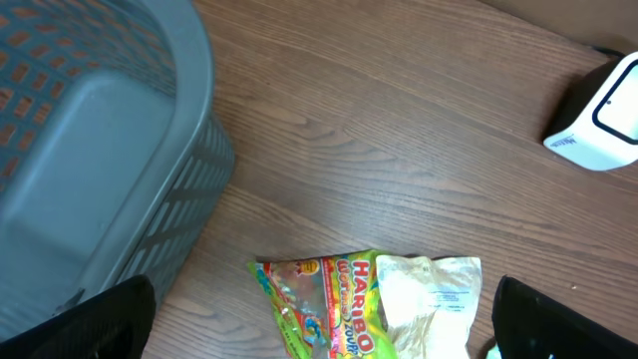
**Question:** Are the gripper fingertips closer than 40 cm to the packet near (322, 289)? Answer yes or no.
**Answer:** yes

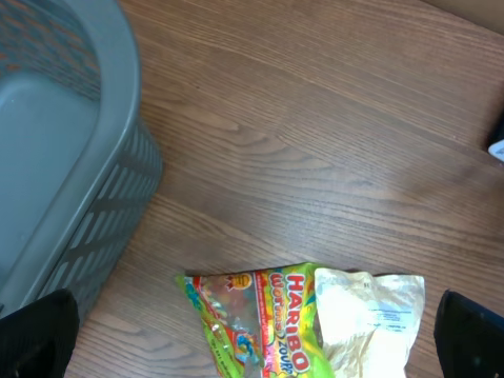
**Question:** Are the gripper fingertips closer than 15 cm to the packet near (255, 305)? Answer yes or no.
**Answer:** no

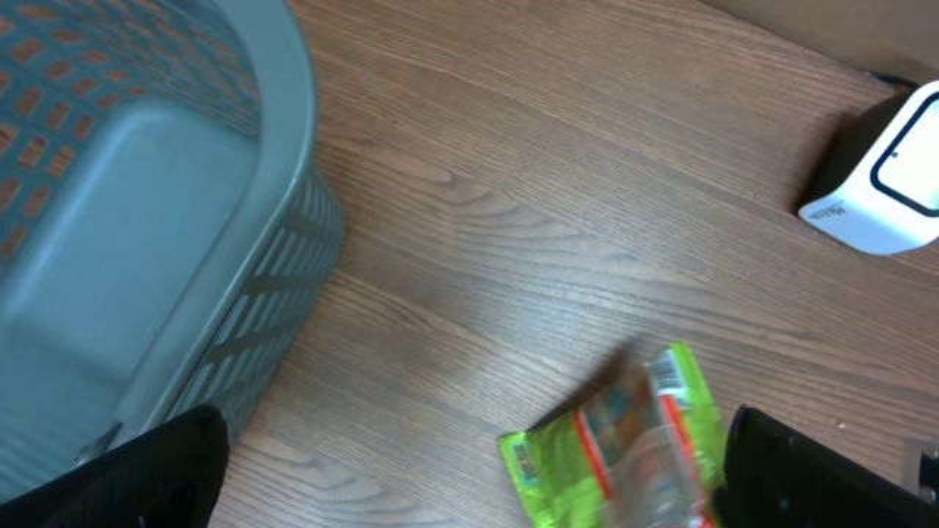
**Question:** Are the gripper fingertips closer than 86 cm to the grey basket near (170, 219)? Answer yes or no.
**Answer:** yes

